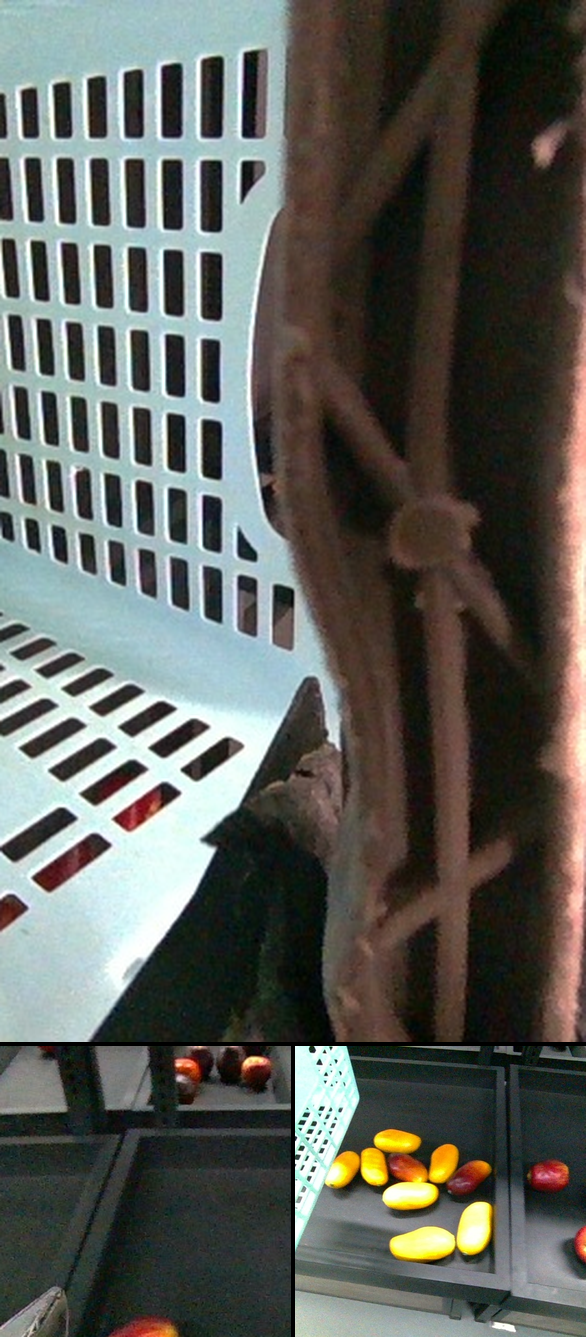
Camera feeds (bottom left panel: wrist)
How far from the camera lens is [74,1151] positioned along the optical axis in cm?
94.2

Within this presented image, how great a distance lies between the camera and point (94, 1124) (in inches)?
36.80

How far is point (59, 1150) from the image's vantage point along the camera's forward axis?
945mm

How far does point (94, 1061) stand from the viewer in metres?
0.900

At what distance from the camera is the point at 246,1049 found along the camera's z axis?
53.15 inches

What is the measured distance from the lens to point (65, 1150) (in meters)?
0.943
